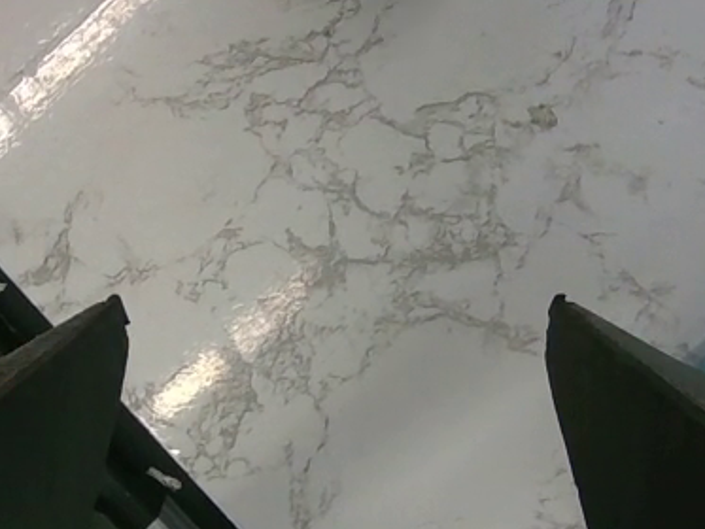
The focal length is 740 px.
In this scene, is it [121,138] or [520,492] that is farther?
[520,492]

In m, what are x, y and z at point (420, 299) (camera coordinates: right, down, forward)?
(0.030, 0.015, 0.329)

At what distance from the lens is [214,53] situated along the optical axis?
0.308 meters

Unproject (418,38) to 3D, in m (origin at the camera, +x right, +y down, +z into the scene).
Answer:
(0.028, -0.094, 0.303)

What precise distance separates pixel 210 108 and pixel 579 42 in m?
0.157

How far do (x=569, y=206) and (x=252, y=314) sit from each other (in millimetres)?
147

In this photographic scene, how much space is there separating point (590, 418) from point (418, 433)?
0.734 ft

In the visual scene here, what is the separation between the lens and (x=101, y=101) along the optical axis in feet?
1.031

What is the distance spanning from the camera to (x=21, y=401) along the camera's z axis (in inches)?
4.00

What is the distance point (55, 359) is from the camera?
11.3 centimetres

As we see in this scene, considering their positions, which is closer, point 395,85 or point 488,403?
point 395,85

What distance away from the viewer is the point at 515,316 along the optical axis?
0.329m

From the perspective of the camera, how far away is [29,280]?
33.4cm

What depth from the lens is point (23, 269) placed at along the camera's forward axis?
0.333 m

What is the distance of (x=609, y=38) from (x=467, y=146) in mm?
73

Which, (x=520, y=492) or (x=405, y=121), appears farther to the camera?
(x=520, y=492)

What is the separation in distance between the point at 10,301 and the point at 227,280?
10.4 cm

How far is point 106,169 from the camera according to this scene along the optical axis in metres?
0.321

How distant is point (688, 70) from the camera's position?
11.91 inches

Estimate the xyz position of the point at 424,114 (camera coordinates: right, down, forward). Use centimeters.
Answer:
(3.0, -6.4, 31.0)

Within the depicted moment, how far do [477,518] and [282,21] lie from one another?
241 millimetres
